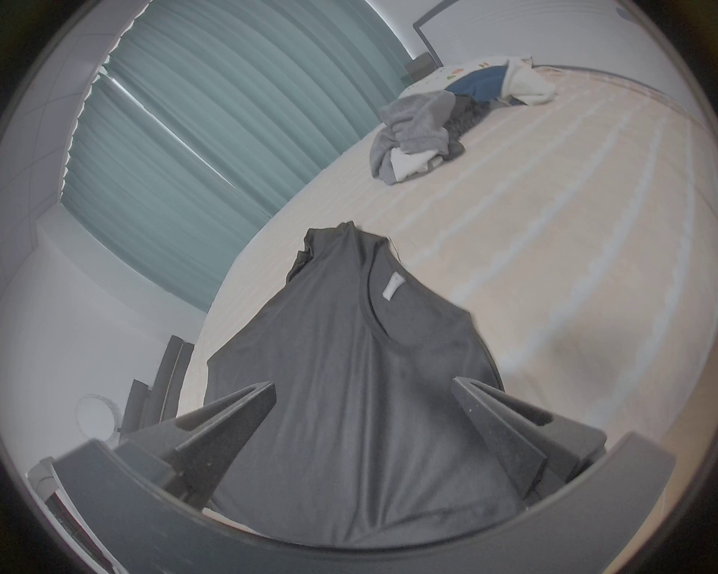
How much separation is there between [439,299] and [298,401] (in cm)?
20.9

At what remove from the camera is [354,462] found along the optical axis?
13.9cm

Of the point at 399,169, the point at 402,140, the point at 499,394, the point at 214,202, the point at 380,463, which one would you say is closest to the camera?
the point at 499,394

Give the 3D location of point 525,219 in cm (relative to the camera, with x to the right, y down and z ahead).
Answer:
(17.9, -7.2, 16.2)

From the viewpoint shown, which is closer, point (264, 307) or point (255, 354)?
point (255, 354)

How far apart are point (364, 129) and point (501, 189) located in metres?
1.475

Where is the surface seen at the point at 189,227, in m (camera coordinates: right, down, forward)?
(-1.584, -0.561, 1.411)

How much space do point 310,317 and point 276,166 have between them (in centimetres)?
148.8

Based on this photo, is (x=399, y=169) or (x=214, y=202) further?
(x=214, y=202)

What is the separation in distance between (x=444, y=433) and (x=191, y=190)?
206.4 centimetres

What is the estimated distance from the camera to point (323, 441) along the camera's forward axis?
0.169m

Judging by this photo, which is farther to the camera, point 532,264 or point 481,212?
point 481,212

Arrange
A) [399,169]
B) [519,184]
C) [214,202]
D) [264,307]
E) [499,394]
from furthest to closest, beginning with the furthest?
1. [214,202]
2. [264,307]
3. [399,169]
4. [519,184]
5. [499,394]

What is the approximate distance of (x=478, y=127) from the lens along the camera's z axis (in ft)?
1.013

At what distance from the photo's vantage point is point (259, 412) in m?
0.072

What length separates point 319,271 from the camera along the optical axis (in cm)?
34.7

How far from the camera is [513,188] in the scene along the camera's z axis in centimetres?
18.9

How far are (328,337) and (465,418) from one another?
7.23 inches

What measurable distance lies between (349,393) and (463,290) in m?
0.156

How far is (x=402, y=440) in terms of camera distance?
0.431 ft

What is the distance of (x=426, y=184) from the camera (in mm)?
306

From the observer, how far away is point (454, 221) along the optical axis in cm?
22.5

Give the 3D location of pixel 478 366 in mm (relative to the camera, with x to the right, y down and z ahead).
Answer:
(93, 62, 129)
